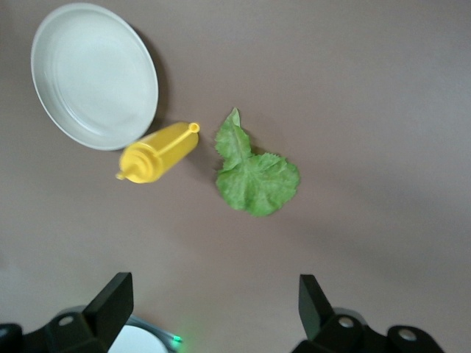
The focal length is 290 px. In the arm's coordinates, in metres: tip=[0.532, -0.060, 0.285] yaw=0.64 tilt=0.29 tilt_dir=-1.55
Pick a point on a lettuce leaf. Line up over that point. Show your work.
Lettuce leaf: at (255, 183)
Going straight down, the gripper lands at: (258, 157)
Gap right in the image ≈ -0.004 m
Gap up in the image ≈ -0.042 m
Image right, in the arm's axes = (cos(yaw), sin(yaw)) = (cos(0.64), sin(0.64)) = (0.802, 0.597)
Image up, in the arm's axes = (-sin(yaw), cos(yaw)) = (-0.597, 0.802)
Move = gap right × image right + gap up × image up = -0.004 × (0.802, 0.597) + (-0.042) × (-0.597, 0.802) = (0.022, -0.036) m
Goal = tip + move = (0.532, -0.060) + (0.022, -0.036) = (0.554, -0.096) m
Distance to move = √(0.022² + (-0.036)²) = 0.042 m
Lined up before moving (within 0.02 m)? 0.042 ≥ 0.02, so no
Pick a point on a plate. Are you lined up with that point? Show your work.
Plate: at (93, 70)
Going straight down, the gripper lands at: (258, 157)
Gap right in the image ≈ -0.249 m
Gap up in the image ≈ 0.121 m
Image right, in the arm's axes = (cos(yaw), sin(yaw)) = (cos(0.64), sin(0.64)) = (0.802, 0.597)
Image up, in the arm's axes = (-sin(yaw), cos(yaw)) = (-0.597, 0.802)
Move = gap right × image right + gap up × image up = -0.249 × (0.802, 0.597) + 0.121 × (-0.597, 0.802) = (-0.272, -0.052) m
Goal = tip + move = (0.532, -0.060) + (-0.272, -0.052) = (0.260, -0.112) m
Distance to move = √((-0.272)² + (-0.052)²) = 0.277 m
Lined up (within 0.02 m)? 0.277 ≥ 0.02, so no
